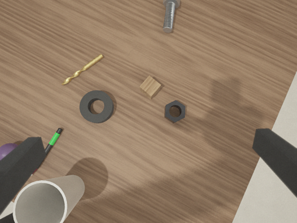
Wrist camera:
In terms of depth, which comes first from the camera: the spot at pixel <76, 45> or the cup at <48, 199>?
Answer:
The cup at <48, 199>.
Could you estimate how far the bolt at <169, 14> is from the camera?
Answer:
40.8 centimetres.
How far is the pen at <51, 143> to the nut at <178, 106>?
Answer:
25.7 centimetres.
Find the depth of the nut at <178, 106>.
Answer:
38.7 centimetres.
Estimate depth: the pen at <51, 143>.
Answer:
37.7 centimetres.
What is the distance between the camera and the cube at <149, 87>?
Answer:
37.7 centimetres.
